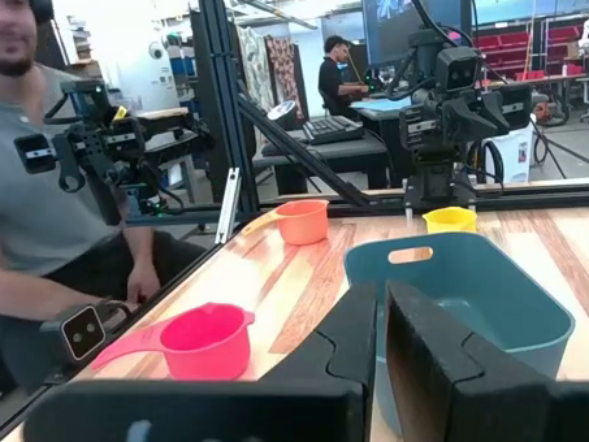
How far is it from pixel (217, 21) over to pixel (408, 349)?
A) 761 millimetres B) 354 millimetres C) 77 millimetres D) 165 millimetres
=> A
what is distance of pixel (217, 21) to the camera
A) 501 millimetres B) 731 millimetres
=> B
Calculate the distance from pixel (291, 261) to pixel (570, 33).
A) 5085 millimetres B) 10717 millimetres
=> A
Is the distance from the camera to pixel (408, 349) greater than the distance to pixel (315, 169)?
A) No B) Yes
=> A
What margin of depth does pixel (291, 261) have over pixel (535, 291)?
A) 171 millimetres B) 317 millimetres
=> B
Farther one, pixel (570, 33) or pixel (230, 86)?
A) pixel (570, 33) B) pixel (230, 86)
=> A
